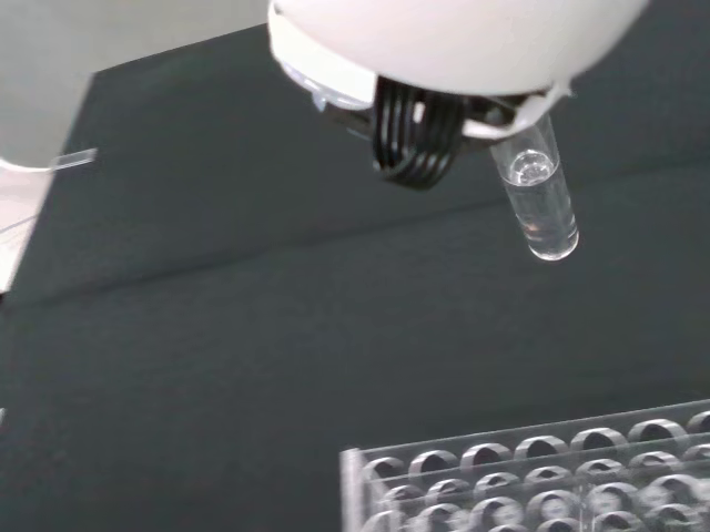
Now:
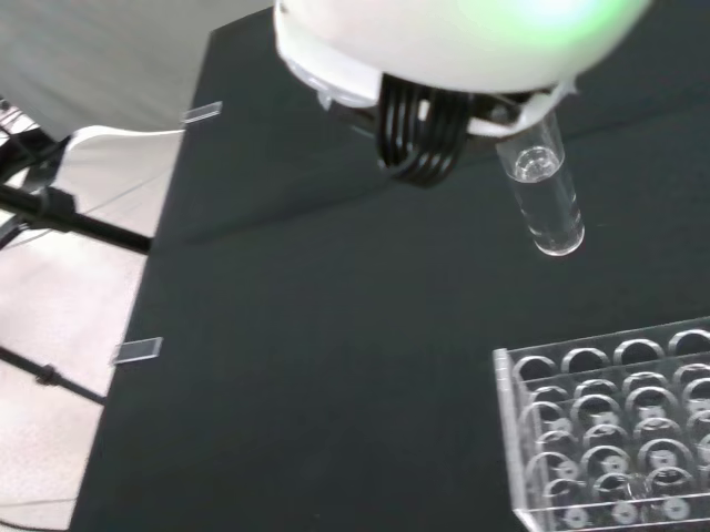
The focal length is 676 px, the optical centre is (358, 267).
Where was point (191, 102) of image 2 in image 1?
[63, 148]
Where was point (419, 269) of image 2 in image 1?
[287, 345]
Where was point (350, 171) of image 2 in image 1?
[224, 233]
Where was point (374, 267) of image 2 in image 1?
[240, 340]
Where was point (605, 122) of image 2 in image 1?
[477, 201]
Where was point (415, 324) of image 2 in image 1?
[277, 405]
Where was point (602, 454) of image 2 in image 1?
out of view
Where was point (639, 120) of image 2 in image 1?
[509, 201]
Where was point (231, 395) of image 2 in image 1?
[71, 481]
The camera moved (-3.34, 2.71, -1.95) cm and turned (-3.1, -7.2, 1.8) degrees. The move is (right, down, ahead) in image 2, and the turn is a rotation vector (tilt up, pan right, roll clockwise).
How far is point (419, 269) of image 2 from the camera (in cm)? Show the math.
In image 1: (287, 345)
Lens distortion: small
With the camera's turn undone = (287, 345) rotated by (3.1, 7.2, -1.8) degrees = (374, 309)
Shift in x = 374 - 419 = -45 px
Pixels from centre = 374 - 358 = 16 px
Depth = (focal length * move right - pixels from centre * move ahead) / shift = (676 * (-3.34) - 16 * (-1.95)) / (-45) = (-2257.84 - (-31.2)) / (-45) = -2226.64 / (-45) = 49.5 cm
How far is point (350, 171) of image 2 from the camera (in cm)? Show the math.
In image 1: (224, 233)
Lens distortion: small
With the camera's turn undone = (224, 233) rotated by (3.1, 7.2, -1.8) degrees = (309, 200)
Shift in x = 309 - 350 = -41 px
Pixels from centre = 309 - 358 = -49 px
Depth = (focal length * move right - pixels from centre * move ahead) / shift = (676 * (-3.34) - (-49) * (-1.95)) / (-41) = (-2257.84 - 95.55) / (-41) = -2353.39 / (-41) = 57.4 cm
